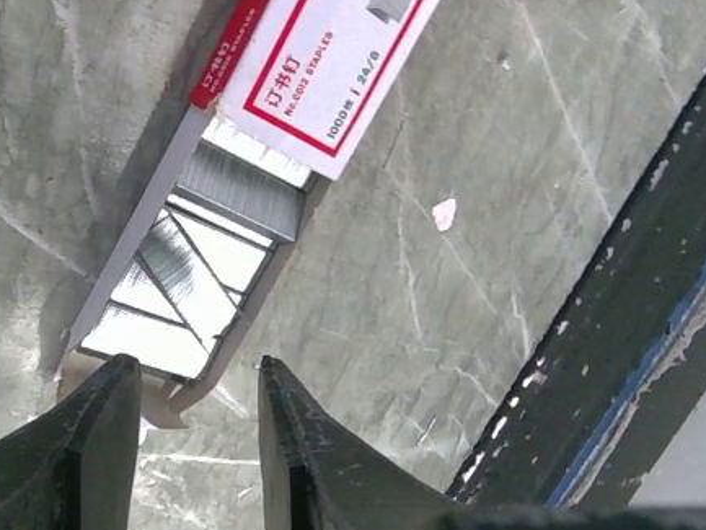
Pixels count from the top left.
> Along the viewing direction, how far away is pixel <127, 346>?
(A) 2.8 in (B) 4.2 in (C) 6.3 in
(C) 6.3 in
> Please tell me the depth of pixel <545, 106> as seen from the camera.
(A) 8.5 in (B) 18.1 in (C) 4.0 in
(A) 8.5 in
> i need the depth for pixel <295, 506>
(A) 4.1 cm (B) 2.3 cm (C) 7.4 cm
(C) 7.4 cm
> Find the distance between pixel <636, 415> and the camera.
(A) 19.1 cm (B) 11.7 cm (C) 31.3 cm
(C) 31.3 cm
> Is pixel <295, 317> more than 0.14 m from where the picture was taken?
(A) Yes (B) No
(A) Yes
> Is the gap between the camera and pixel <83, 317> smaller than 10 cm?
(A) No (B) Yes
(A) No
